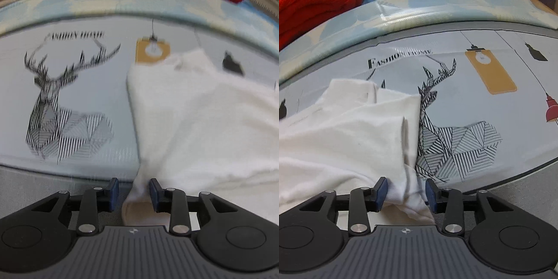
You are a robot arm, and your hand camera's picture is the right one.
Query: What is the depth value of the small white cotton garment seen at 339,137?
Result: 19.0 cm from the camera.
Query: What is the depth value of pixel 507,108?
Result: 21.0 cm from the camera.
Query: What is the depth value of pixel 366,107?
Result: 21.4 cm from the camera.
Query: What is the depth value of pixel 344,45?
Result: 30.9 cm from the camera.
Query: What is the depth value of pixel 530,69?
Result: 24.1 cm from the camera.
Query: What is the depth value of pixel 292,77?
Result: 30.9 cm from the camera.
